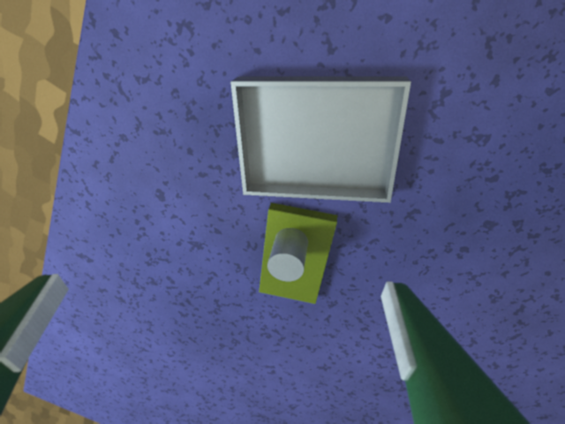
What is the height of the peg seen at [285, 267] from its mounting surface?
2.7 centimeters
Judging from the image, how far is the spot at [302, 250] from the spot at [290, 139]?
7.0 centimeters
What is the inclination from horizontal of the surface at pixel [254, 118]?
0°
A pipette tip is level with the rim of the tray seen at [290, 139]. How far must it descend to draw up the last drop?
1.1 centimeters
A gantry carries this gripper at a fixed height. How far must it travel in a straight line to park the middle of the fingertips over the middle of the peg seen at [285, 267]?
7.2 centimeters
